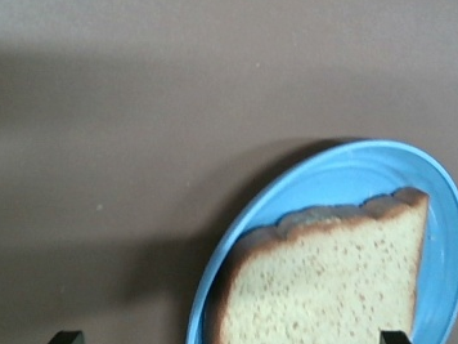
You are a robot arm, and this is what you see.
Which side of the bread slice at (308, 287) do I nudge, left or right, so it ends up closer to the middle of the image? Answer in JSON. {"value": "right"}
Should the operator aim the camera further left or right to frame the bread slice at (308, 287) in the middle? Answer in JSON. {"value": "right"}
